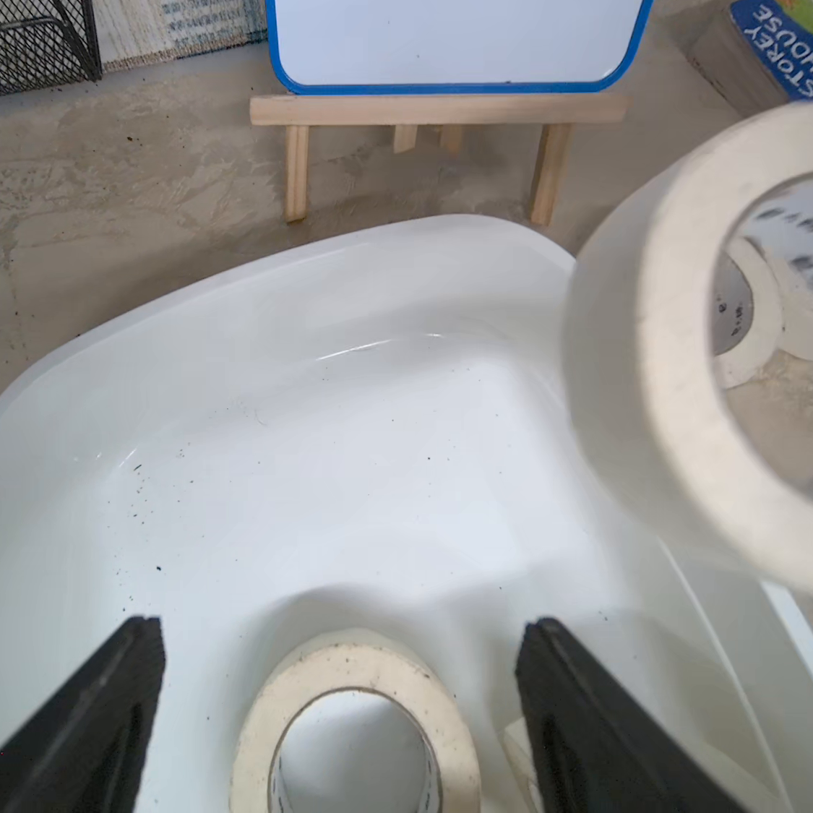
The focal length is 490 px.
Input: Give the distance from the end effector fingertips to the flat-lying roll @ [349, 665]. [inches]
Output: 6.4
